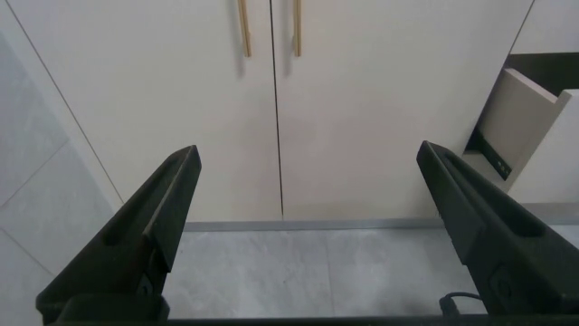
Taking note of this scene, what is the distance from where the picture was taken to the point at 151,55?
0.488 m

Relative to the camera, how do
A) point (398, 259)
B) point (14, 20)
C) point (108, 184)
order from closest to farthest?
point (14, 20) < point (108, 184) < point (398, 259)

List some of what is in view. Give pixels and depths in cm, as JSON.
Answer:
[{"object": "cupboard doors", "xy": [275, 100], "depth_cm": 54.5}]

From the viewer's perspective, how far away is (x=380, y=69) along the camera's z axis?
1.652 feet

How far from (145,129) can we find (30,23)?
0.232 meters

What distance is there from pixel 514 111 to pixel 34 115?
845 mm

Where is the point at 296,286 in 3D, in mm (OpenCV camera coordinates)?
(25, 295, 743)

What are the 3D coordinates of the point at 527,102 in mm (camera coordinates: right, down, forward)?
(394, -109, 470)

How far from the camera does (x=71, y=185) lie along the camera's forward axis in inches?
23.70

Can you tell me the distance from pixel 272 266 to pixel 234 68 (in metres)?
0.518

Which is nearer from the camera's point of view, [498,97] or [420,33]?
[420,33]

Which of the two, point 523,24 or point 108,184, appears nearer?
point 523,24

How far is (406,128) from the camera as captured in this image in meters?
0.583

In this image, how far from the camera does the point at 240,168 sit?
653 millimetres

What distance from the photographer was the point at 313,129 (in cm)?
58.6

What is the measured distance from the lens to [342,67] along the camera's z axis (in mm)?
502

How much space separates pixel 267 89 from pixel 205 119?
0.451 feet

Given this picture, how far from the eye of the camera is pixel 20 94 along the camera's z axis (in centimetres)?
49.5
